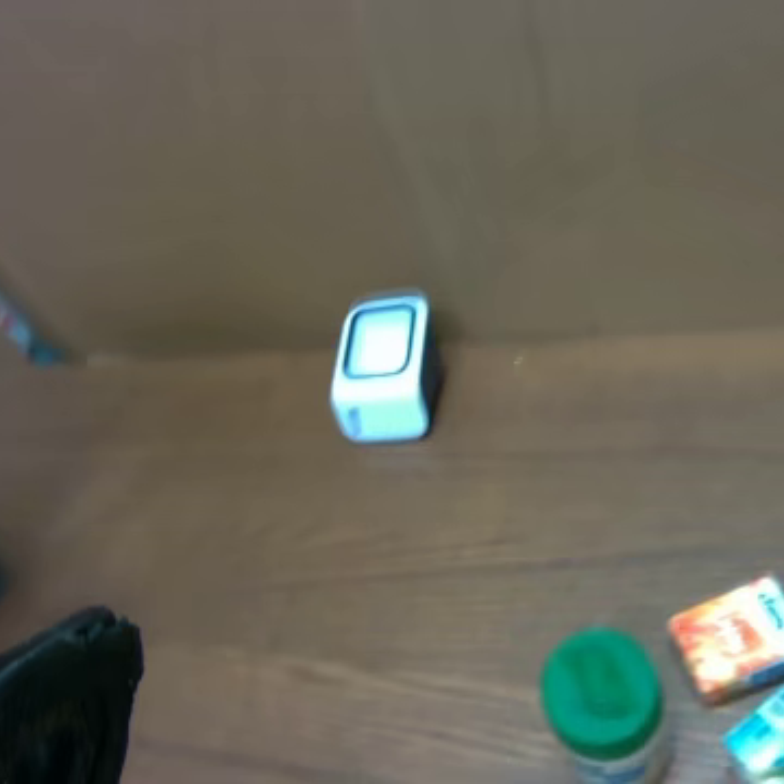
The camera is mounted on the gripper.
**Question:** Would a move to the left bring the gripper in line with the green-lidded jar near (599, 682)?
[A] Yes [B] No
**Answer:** B

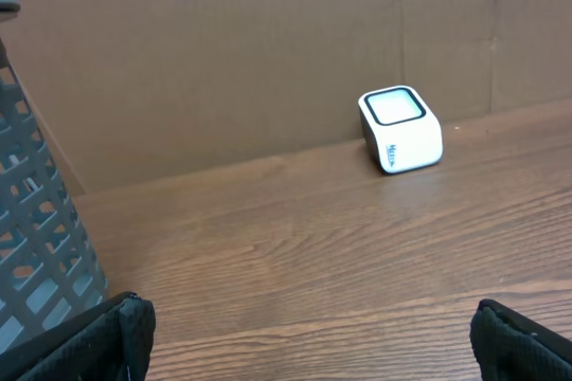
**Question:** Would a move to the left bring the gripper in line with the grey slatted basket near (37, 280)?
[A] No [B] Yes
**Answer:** B

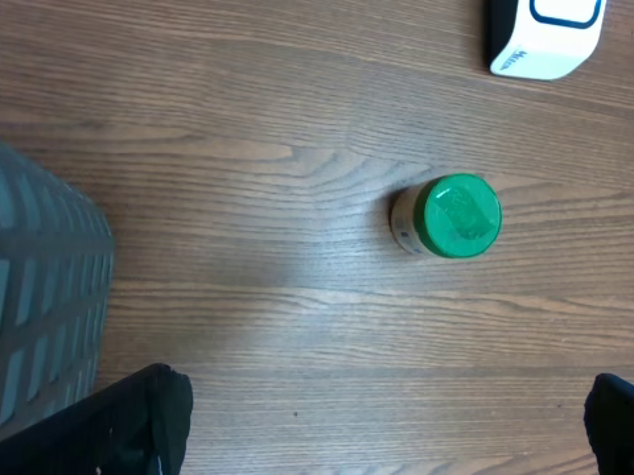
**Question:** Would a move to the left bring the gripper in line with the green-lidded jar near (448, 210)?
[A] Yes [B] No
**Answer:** B

